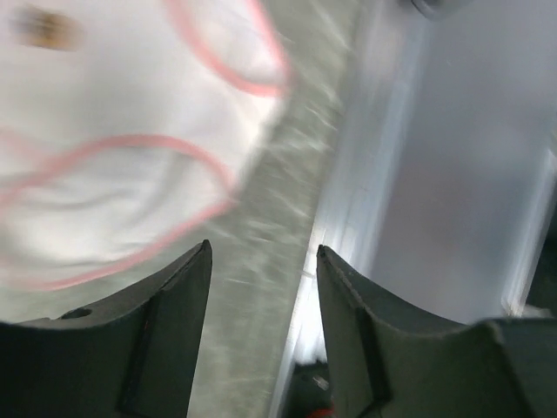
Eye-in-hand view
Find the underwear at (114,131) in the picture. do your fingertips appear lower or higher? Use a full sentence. The fingertips are lower in the picture.
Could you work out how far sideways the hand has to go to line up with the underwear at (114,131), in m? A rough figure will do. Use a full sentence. Centering the tool tip on the underwear at (114,131) calls for a sideways translation of 0.11m left.
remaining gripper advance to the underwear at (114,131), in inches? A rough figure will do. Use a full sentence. Depth-wise, along the approach, the underwear at (114,131) lies in front of the fingers by 4in.
